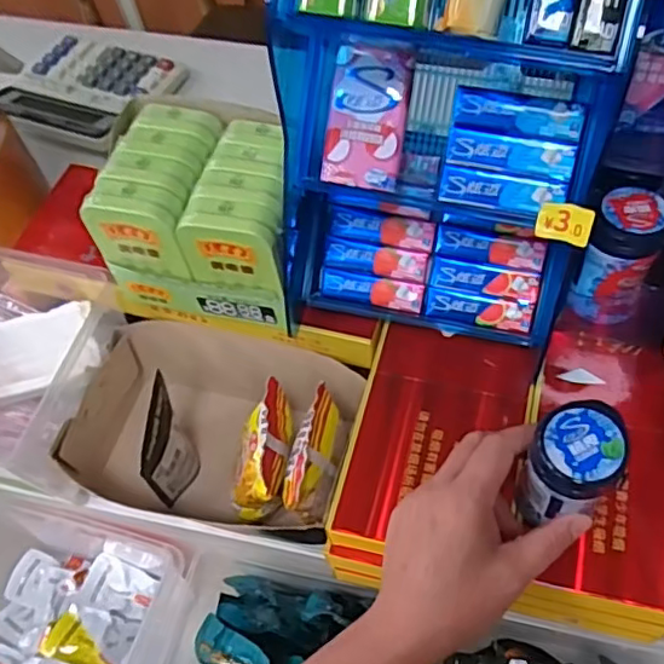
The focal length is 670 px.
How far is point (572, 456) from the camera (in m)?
0.35
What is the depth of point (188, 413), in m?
0.45
